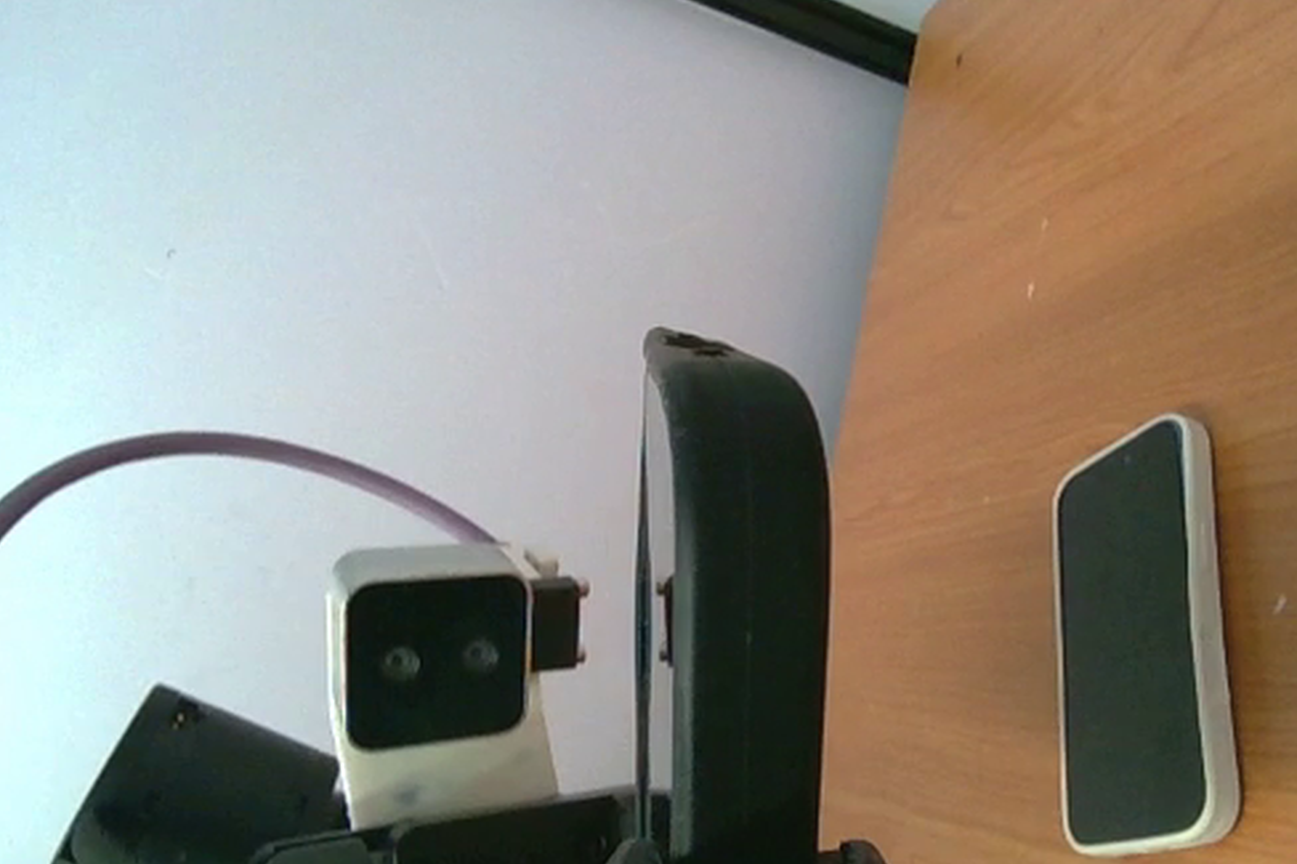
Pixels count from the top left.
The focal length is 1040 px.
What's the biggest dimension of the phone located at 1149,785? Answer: 149 millimetres
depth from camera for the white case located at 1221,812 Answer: 312 millimetres
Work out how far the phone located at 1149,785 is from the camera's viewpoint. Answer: 337 millimetres
